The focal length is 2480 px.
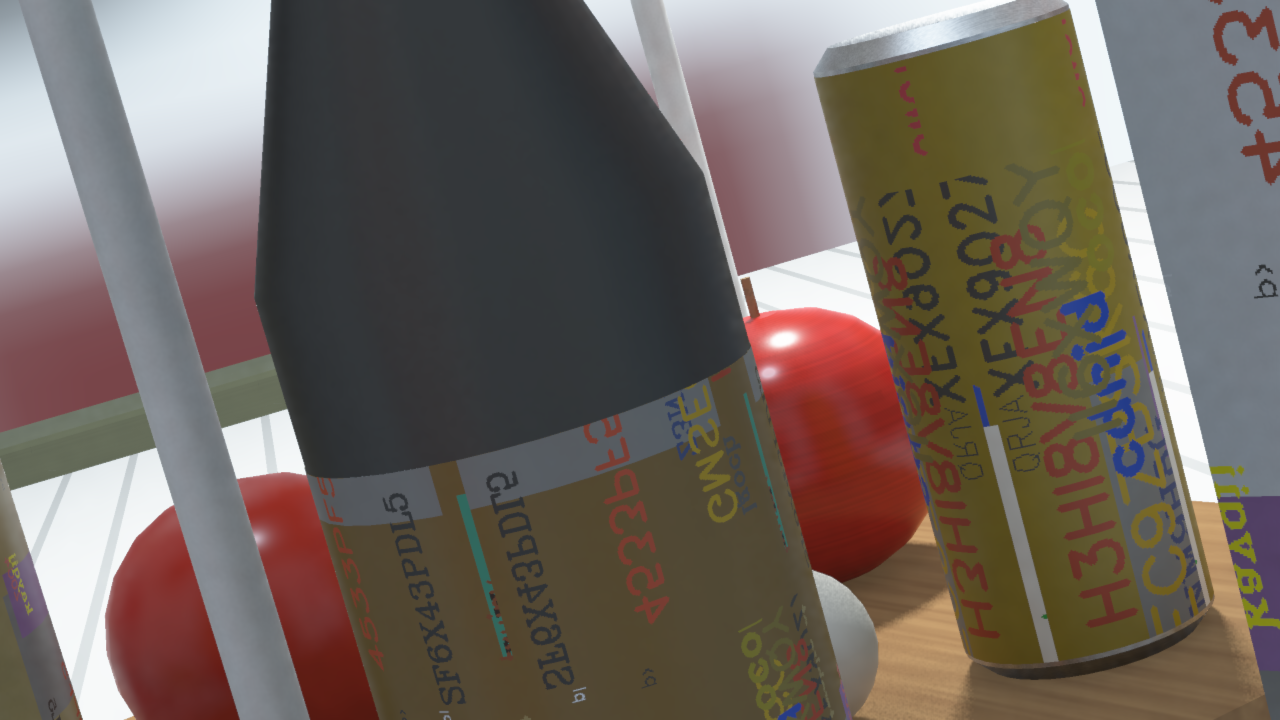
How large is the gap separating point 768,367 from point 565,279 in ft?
1.001

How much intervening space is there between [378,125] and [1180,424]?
1.547 feet

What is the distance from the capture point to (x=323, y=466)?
0.308m

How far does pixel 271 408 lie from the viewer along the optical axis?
5.714 ft

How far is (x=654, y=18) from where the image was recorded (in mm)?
762

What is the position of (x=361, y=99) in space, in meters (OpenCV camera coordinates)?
(-0.033, -0.031, 0.297)

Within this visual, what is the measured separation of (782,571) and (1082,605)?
0.643ft

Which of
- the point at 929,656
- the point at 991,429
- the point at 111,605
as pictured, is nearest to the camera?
the point at 991,429

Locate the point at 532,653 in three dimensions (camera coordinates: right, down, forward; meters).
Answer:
(-0.013, 0.035, 0.298)

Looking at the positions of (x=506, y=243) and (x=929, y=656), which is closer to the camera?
(x=506, y=243)

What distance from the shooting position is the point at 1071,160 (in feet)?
1.596

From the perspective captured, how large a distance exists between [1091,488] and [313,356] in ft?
0.754

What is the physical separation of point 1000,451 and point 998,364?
0.018 metres

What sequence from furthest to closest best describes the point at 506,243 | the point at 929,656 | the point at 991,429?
the point at 929,656 → the point at 991,429 → the point at 506,243

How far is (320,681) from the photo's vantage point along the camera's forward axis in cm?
55.9

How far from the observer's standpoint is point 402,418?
29.6cm

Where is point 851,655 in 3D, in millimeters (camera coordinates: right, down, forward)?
(42, 59, 494)

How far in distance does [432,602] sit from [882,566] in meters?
0.340

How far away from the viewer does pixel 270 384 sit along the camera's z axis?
1.740m

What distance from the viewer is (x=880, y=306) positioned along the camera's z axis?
50.5cm

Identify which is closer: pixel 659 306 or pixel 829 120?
pixel 659 306

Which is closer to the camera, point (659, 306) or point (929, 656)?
point (659, 306)

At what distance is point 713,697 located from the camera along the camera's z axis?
0.302m
